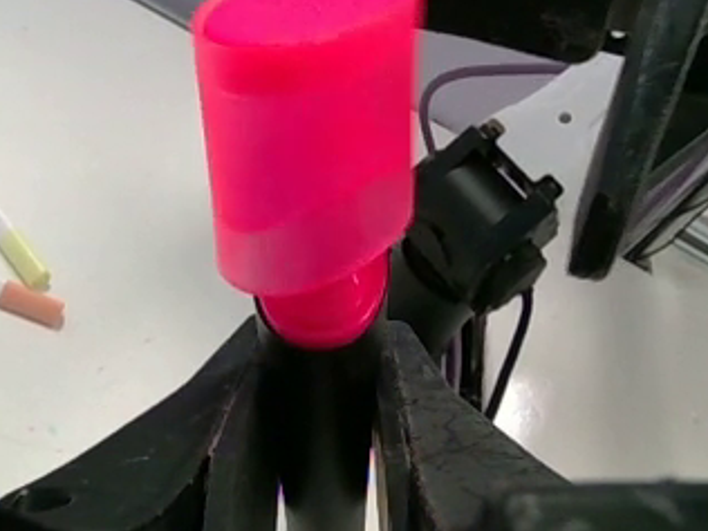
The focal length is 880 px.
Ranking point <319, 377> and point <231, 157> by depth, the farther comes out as point <319, 377>.
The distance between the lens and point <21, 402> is 40.4 cm.
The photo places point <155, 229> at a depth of 52.8 cm.
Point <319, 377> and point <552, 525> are 7.9 cm apart.
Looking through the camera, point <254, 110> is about 8.4 cm away.
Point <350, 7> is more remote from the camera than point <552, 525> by 5.1 cm.
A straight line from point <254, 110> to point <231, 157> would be 0.6 cm long.
